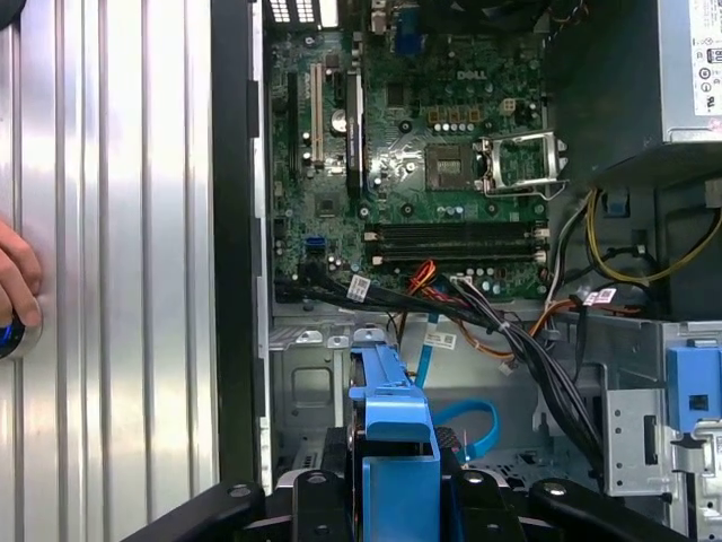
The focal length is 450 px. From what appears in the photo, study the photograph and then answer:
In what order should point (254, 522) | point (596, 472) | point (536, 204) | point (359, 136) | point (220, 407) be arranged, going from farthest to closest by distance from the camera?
point (536, 204) → point (359, 136) → point (596, 472) → point (220, 407) → point (254, 522)

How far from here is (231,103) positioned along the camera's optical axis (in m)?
0.238

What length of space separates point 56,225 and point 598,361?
47.4 centimetres

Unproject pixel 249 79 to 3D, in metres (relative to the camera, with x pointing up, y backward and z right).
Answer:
(0.106, -0.241, -0.059)

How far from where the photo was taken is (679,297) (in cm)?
38.1

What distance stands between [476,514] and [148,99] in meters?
0.445

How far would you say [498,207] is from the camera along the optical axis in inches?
15.76

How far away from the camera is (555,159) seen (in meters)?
0.377

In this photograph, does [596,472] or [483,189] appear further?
[483,189]

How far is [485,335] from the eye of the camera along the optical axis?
16.12 inches

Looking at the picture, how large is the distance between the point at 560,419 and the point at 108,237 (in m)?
0.404

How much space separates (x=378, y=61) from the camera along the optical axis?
1.321 feet

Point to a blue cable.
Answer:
(493, 433)

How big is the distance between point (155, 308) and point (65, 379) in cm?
10.5

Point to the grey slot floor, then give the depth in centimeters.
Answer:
[306,385], 40.8 centimeters

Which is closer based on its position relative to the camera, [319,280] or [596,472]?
[596,472]

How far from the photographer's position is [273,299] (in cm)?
40.1

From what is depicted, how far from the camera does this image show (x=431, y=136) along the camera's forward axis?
401 mm

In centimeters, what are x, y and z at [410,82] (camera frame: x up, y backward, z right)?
(17.4, -40.2, 4.7)
